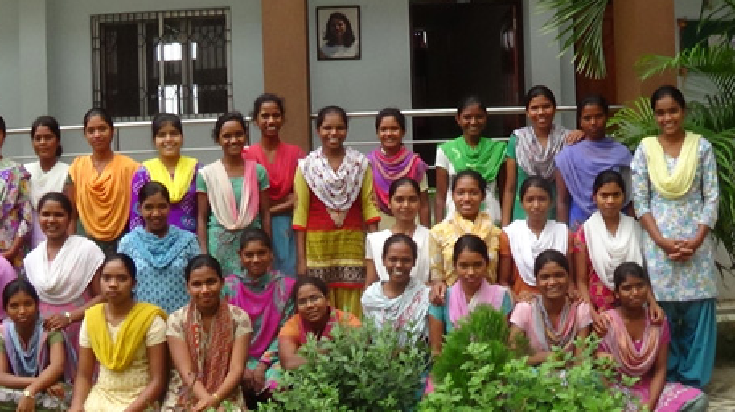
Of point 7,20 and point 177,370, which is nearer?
point 177,370

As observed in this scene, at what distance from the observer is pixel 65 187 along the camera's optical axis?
5.21 metres

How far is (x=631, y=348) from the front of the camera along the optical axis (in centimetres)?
433

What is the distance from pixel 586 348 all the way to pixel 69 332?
2612 millimetres

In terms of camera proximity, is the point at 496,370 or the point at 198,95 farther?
the point at 198,95

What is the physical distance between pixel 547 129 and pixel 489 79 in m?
5.45

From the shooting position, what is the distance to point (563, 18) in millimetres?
5287

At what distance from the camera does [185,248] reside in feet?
15.6

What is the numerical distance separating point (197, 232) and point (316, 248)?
2.22ft

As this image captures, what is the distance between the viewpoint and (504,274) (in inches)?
187

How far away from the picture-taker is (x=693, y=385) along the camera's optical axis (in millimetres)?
4737

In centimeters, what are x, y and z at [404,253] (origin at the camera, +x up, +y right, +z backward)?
(-23, 18, -440)

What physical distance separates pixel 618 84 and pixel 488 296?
2554 millimetres

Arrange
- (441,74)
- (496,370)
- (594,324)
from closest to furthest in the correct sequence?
(496,370) < (594,324) < (441,74)

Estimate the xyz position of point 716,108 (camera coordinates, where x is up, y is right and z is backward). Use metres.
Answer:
(0.56, 2.01, -5.23)

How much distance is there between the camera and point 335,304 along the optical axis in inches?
201

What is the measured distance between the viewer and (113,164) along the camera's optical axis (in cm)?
511

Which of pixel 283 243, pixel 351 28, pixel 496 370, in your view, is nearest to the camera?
pixel 496 370

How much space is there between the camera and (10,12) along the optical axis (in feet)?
30.6

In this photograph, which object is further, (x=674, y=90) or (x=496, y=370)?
(x=674, y=90)

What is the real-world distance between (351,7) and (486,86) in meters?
2.47

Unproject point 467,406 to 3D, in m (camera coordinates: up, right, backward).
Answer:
(-0.76, 0.38, -3.43)

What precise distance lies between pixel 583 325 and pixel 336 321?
119 centimetres
